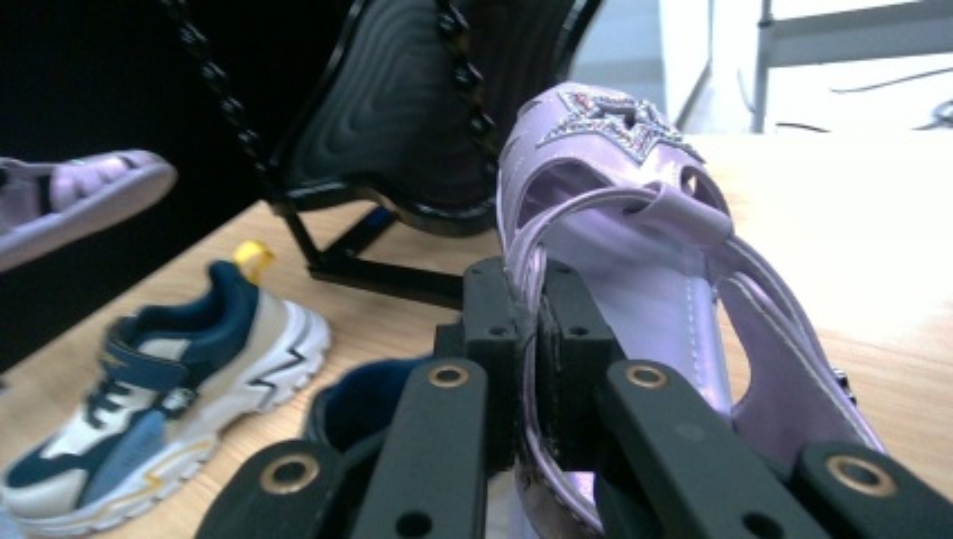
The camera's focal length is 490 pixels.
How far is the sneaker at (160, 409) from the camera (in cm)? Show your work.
Physical span ~ 10.3 cm
Endpoints: (106, 341), (203, 462)
Span in pixels = sqrt((203 - 106)**2 + (462 - 341)**2) = 155 px
Depth = focal length * physical span / span in pixels = 490 * 10.3 / 155 = 32.6 cm
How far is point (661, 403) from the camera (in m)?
0.065
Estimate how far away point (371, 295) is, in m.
0.447
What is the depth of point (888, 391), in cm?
24.9
